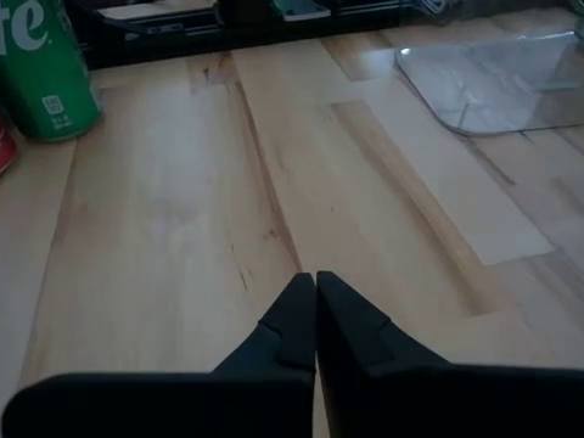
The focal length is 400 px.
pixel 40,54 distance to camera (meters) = 0.246
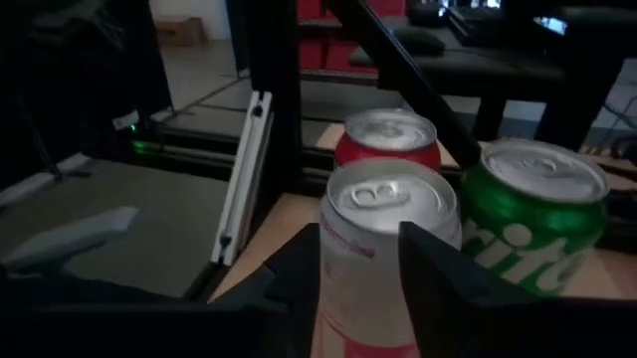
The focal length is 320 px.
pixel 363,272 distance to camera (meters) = 0.128
